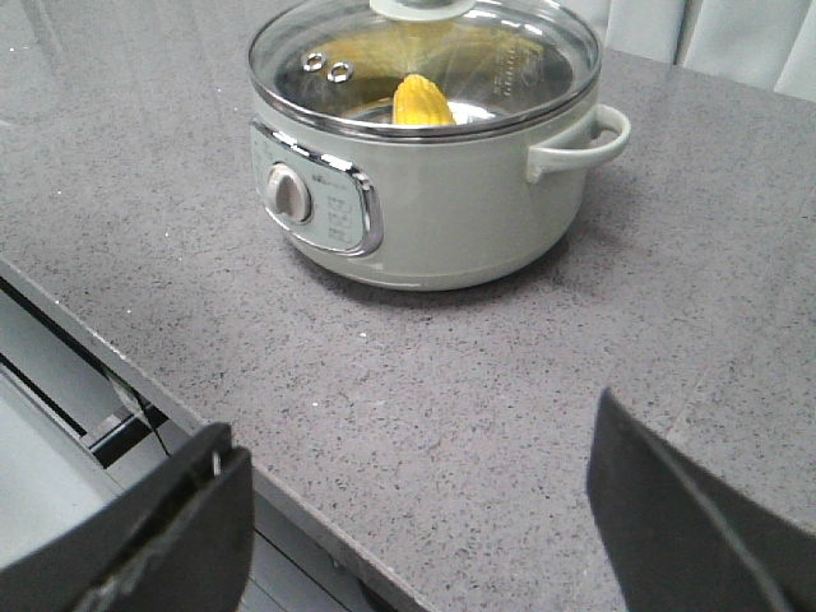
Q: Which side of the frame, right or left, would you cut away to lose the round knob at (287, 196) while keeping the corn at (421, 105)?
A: left
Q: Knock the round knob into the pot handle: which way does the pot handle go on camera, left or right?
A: right
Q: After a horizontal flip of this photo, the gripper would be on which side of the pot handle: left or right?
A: right
